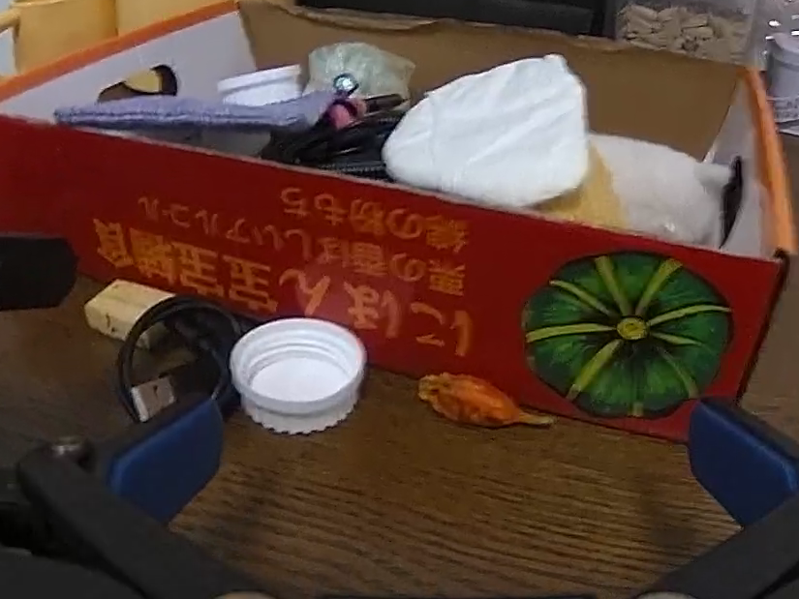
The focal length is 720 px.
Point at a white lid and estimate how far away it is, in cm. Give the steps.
Position in the image: (298, 373)
Edge pixels: (232, 376), (362, 376)
Size in the image = 362 − 232 = 130 px
Real size ≈ 4.0 cm
Depth = focal length × real size ÷ size in the image = 720 × 4.0 ÷ 130 = 22.2 cm
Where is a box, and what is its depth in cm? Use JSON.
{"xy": [583, 320], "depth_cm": 20.0}
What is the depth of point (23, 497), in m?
0.075
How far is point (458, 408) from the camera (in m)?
0.215
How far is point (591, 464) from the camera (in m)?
0.203
